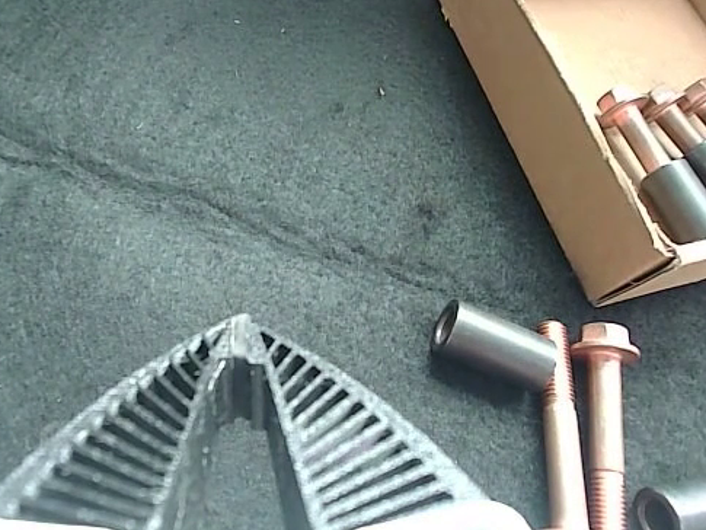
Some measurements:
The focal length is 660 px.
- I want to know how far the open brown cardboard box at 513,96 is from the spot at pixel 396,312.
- 0.105 m
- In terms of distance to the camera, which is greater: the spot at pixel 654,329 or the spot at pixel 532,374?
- the spot at pixel 654,329
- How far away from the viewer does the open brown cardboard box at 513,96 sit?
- 0.257 m
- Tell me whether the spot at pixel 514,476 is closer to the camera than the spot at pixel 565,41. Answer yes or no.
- yes
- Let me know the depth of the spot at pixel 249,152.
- 0.214 m
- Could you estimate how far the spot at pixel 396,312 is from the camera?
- 0.207 m
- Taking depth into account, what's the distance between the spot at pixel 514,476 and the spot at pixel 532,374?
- 0.031 m
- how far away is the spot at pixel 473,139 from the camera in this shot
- 0.251 m
